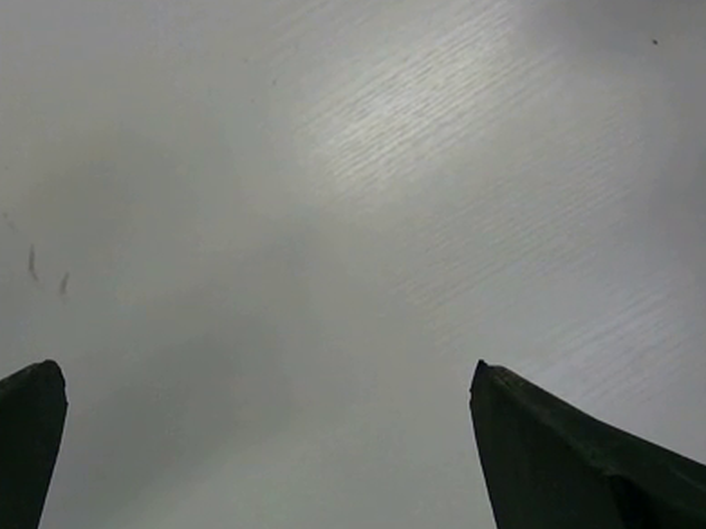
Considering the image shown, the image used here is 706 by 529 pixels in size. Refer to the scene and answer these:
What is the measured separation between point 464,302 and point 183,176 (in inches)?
5.66

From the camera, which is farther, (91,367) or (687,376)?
(687,376)

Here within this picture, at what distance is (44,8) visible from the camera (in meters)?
0.300

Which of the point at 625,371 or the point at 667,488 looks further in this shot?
the point at 625,371

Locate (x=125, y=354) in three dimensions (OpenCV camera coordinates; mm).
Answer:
(-106, 42, 322)

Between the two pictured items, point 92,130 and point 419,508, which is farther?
point 419,508

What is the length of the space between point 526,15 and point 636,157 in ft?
0.273

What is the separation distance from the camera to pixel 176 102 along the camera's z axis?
12.28 inches

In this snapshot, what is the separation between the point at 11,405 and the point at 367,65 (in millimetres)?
243

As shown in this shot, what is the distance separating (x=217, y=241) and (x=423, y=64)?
0.123 meters

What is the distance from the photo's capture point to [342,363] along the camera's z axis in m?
0.337

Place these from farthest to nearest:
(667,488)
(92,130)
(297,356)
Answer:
(297,356), (92,130), (667,488)

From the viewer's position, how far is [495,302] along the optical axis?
34.2 cm

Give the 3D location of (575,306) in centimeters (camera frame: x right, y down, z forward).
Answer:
(10.5, 2.0, 34.3)

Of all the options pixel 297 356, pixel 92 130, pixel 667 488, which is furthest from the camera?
pixel 297 356

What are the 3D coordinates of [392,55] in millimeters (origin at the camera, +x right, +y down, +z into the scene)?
(17, -94, 323)

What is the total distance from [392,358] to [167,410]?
0.362ft

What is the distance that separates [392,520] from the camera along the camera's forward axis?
1.154 feet

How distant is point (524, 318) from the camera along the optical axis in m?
0.343

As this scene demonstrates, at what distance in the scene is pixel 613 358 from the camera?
0.348 m

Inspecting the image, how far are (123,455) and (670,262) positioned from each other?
277 mm

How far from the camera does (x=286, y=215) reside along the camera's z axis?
324 millimetres

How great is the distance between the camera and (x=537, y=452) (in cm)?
11.1
